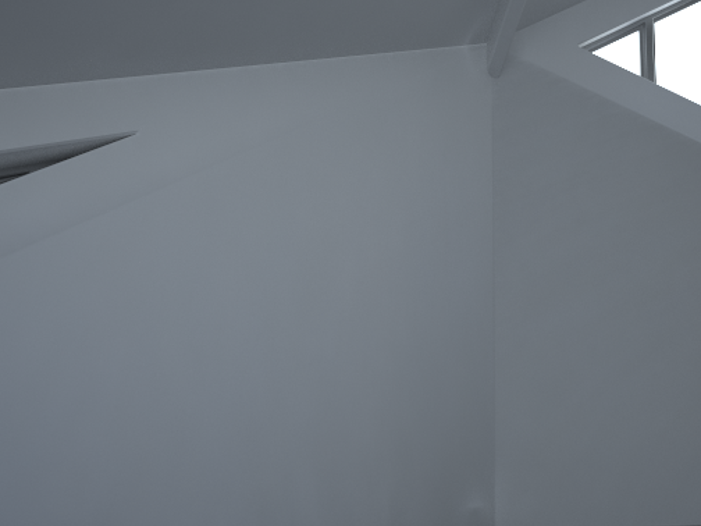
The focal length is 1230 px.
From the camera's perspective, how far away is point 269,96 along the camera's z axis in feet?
39.1

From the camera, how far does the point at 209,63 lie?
11323 millimetres

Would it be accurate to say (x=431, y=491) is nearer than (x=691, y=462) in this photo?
Yes

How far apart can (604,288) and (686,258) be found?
1.24 m

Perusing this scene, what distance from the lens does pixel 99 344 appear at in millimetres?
9880

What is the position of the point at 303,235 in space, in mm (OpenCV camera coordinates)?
(-443, -267, 12059)

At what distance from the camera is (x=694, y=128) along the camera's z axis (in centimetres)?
1594

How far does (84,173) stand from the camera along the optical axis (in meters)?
9.95

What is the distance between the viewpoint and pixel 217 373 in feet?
35.9

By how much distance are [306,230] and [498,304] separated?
3.80 m

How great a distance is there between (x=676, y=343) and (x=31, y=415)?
8937mm

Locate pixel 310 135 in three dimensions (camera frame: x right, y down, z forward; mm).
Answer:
(-387, -1261, 12249)

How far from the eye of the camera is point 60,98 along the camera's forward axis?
10.0 m

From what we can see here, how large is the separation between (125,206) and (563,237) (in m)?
6.85

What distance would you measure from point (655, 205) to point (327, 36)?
18.0ft

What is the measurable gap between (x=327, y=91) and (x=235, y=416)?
353 centimetres

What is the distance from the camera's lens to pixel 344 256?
41.3 feet

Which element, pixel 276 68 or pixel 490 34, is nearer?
pixel 276 68

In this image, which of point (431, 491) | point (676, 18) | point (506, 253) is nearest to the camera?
point (431, 491)

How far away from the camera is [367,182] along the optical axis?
13.0 meters

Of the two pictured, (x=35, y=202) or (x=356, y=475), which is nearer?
(x=35, y=202)

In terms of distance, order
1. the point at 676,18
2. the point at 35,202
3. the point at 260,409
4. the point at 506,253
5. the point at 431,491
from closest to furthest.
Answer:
1. the point at 35,202
2. the point at 260,409
3. the point at 431,491
4. the point at 506,253
5. the point at 676,18

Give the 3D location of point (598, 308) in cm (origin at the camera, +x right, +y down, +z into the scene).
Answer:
(312, 57, 1533)
